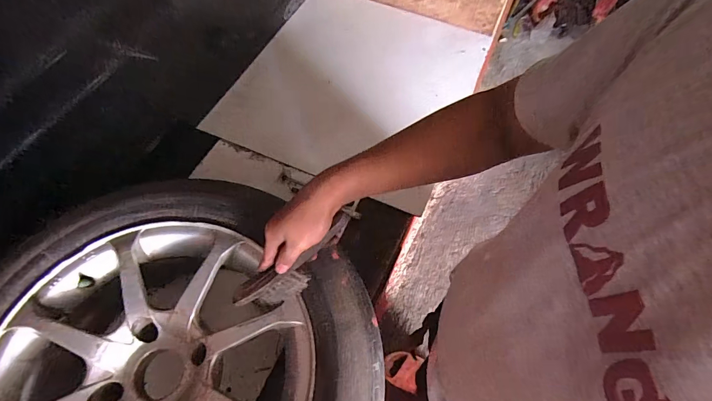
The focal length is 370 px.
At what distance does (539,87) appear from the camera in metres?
0.328

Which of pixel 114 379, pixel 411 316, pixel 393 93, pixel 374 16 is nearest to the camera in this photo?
pixel 114 379

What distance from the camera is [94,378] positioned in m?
0.458

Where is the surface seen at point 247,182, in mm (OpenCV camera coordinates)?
(-236, -38, 797)

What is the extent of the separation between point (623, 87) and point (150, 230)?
1.890 ft

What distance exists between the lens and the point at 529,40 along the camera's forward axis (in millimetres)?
1926

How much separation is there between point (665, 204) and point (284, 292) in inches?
16.36

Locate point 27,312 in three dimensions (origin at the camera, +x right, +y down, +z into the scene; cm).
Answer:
(-43.3, 14.8, 48.6)

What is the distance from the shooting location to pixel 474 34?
1039mm

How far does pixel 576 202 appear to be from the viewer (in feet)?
0.768

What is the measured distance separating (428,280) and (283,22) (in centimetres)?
99.1

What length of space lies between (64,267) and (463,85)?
940 millimetres

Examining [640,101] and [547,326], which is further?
[547,326]

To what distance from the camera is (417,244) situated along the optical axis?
1.458m

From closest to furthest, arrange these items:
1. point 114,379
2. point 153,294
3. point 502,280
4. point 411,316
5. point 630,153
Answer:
point 630,153, point 502,280, point 114,379, point 153,294, point 411,316

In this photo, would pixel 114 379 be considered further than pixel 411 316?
No

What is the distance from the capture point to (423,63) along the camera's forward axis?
39.58 inches

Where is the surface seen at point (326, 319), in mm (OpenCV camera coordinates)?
(-40, 157, 488)

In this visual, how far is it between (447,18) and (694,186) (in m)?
1.008

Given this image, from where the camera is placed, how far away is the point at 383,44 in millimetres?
1023

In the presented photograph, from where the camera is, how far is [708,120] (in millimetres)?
177

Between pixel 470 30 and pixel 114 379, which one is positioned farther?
pixel 470 30

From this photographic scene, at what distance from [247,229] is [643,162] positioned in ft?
1.550
